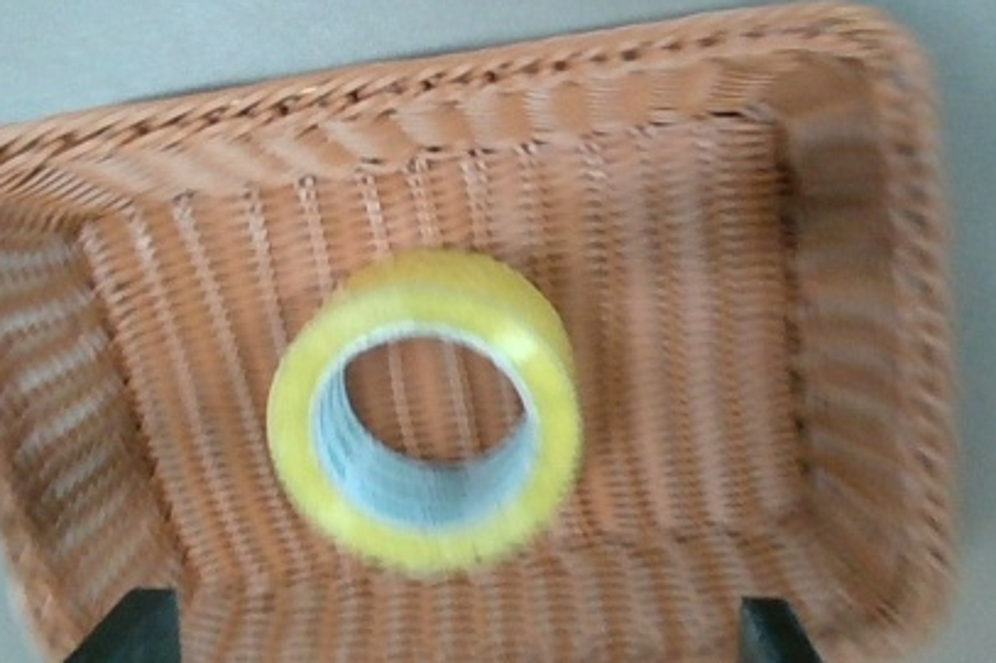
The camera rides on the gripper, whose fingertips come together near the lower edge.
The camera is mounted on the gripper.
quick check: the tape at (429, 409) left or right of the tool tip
Left.

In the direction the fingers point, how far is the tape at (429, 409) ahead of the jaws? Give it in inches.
8.9 inches.

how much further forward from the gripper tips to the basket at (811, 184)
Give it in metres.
0.190 metres.

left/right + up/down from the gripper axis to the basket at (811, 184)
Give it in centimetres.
11.6 centimetres right; 8.5 centimetres up.

